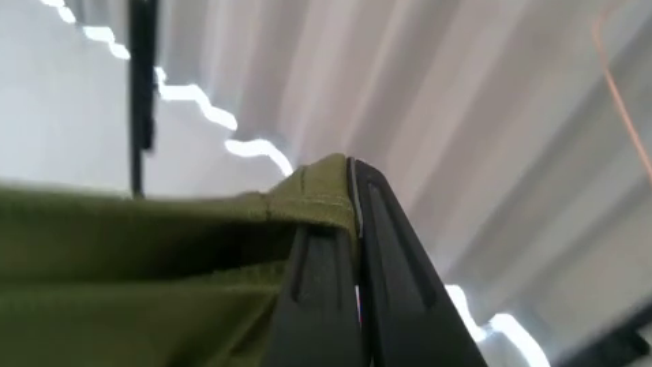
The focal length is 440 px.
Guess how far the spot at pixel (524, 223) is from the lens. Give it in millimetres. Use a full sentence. Seen from the camera, the spot at pixel (524, 223) lies at a depth of 1157 mm.
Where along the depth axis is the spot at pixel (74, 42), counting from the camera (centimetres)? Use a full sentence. The camera sees the spot at pixel (74, 42) at a depth of 173.0 cm.
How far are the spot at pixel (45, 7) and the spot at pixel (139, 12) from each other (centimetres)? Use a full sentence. The segment joining the spot at pixel (45, 7) and the spot at pixel (139, 12) has a length of 160.5 cm.
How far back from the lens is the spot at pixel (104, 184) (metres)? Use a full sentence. The distance between the lens and the spot at pixel (104, 184) is 1.277 m.
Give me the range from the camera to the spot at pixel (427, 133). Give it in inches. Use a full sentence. From the lens, the spot at pixel (427, 133) is about 48.6 in away.
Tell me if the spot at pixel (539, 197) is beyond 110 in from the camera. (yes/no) no
